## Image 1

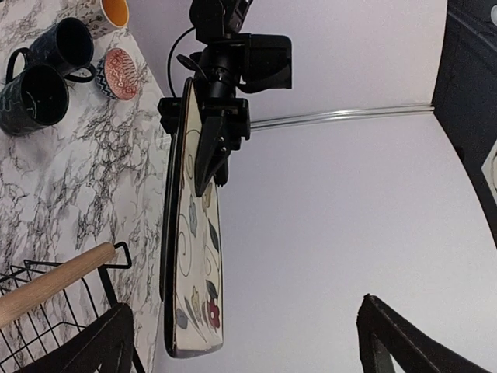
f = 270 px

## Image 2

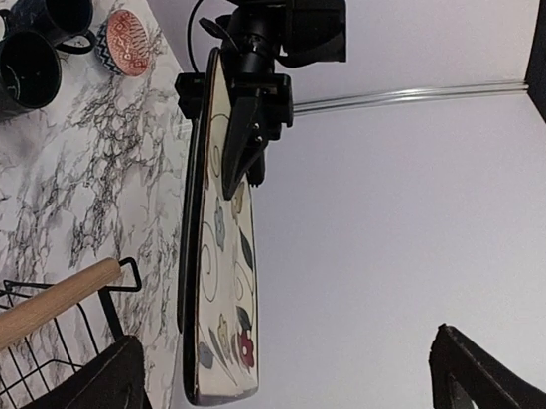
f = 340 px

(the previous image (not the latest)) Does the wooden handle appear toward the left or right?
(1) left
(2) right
1
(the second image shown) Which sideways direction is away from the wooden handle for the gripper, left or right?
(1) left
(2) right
2
